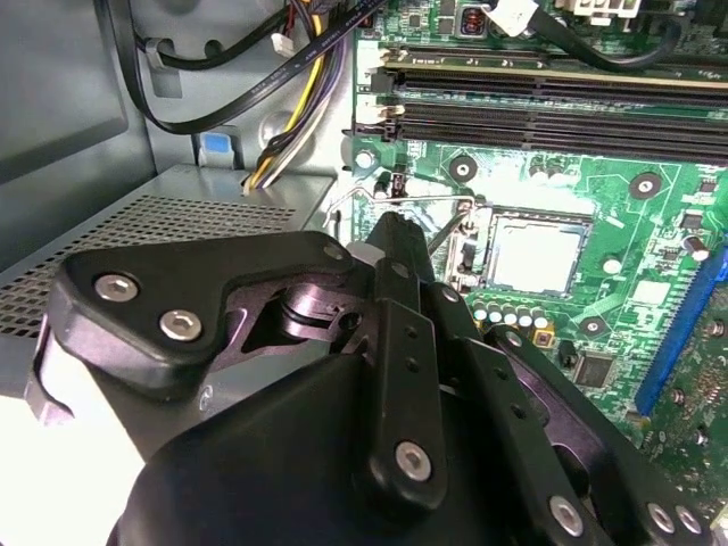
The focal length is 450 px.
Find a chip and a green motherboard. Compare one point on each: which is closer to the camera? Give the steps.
Chip: pixel (593, 366), depth ≈ 23.8 cm
Green motherboard: pixel (582, 176), depth ≈ 19.0 cm
Compare the depths: 19.0 < 23.8
Closer to the camera: green motherboard
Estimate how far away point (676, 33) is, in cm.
13.4
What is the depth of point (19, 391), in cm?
10.2
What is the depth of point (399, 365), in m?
0.081
